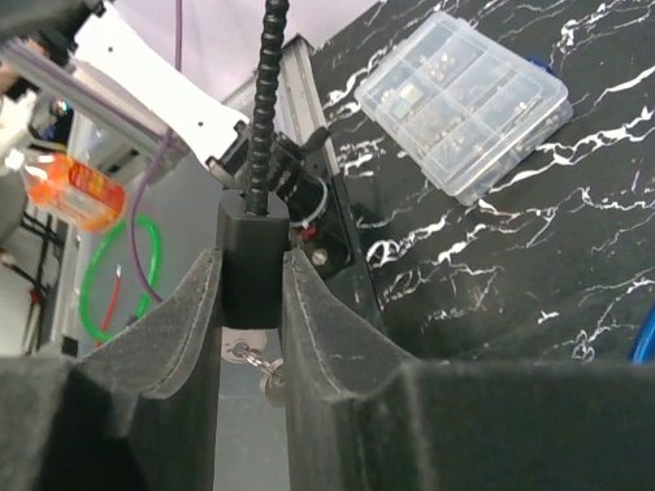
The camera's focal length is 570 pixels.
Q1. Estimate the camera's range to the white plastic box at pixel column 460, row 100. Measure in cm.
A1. approx. 54 cm

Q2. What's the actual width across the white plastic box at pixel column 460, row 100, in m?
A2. approx. 0.13 m

